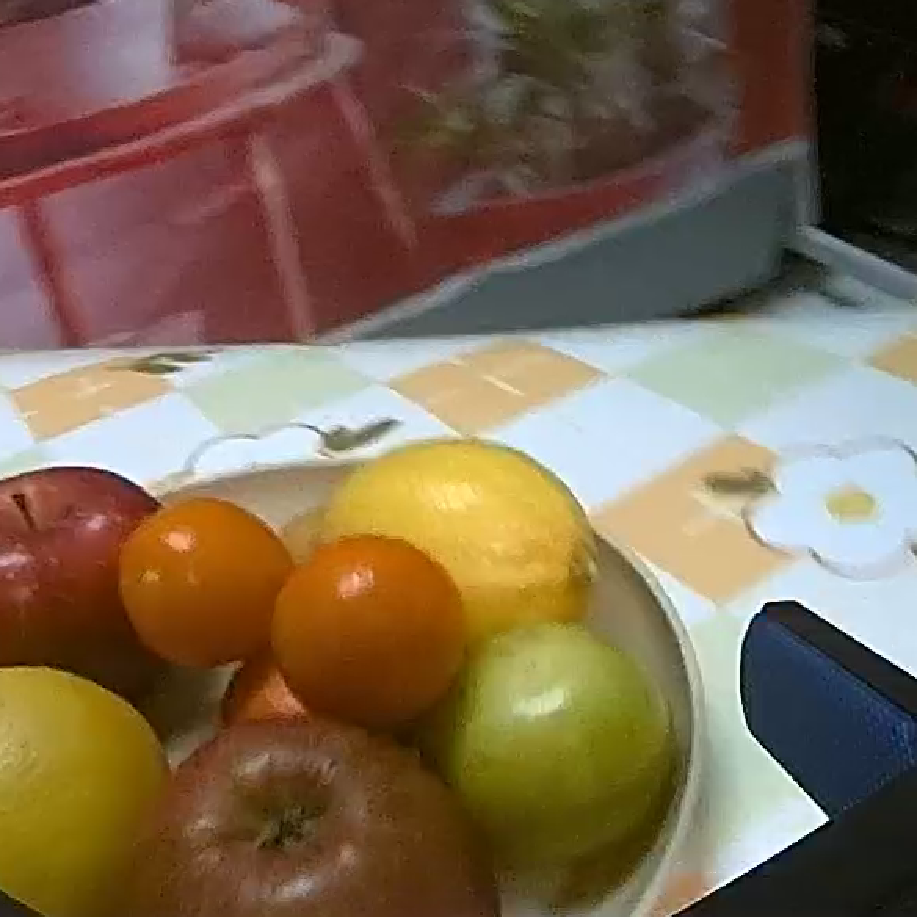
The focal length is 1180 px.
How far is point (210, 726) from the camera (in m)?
0.265
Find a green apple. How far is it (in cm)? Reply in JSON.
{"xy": [550, 739], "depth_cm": 19.6}
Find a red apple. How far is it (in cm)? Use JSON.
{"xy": [306, 823], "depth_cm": 16.9}
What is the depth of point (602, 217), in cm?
113.7
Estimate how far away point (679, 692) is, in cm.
21.7
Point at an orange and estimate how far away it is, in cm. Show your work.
Location: (367, 640)
Edge pixels: (275, 614), (465, 647)
Size in pixels = √((465 − 275)² + (647 − 614)²) = 193 px
Real size ≈ 3.4 cm
Depth = focal length × real size / size in pixels = 1180 × 3.4 / 193 = 20.8 cm
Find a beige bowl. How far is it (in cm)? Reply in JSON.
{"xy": [671, 668], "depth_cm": 22.4}
